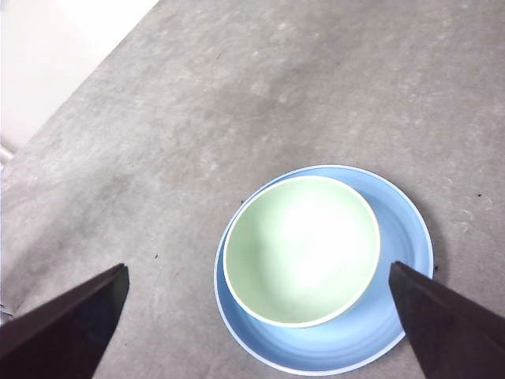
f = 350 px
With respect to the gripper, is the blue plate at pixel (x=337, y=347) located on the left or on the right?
right
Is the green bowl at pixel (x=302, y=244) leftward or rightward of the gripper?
right
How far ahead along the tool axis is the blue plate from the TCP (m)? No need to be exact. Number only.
0.12
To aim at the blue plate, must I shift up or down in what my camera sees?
down
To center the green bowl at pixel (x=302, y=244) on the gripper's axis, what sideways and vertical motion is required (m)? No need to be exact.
right by 0.04; down by 0.10
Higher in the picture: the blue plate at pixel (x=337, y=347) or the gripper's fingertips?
the gripper's fingertips
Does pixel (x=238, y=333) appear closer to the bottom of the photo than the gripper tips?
yes
